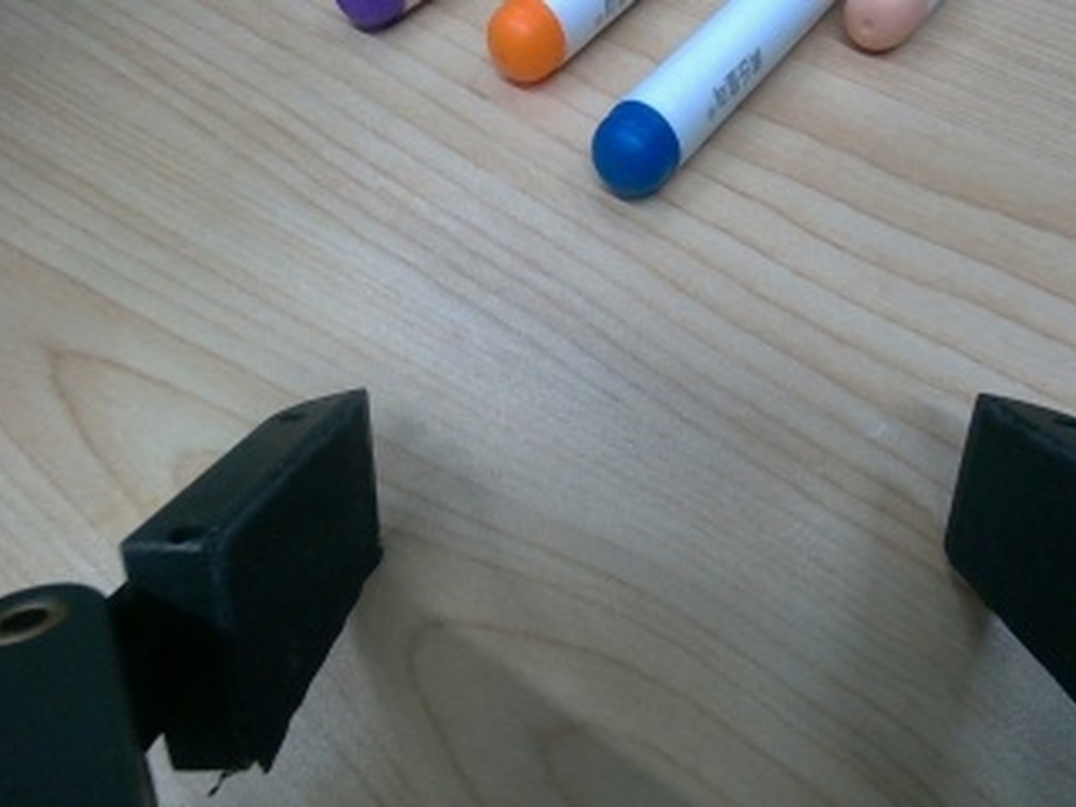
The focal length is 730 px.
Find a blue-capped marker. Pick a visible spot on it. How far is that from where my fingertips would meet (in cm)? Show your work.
Where the fingertips would meet: at (647, 458), depth ≈ 11.2 cm
Blue-capped marker: at (694, 95), depth ≈ 12.5 cm
Forward = object depth - fingertip depth = 12.5 - 11.2 = 1.3 cm
Right of the fingertips ≈ 0.9 cm
Down from the fingertips ≈ -6.1 cm
Distance = sqrt(forward^2 + right^2 + down^2) = sqrt(1.3^2 + 0.9^2 + (-6.1)^2) = 6.3 cm
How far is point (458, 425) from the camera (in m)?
0.11
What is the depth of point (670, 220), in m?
0.13
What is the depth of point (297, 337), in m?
0.12
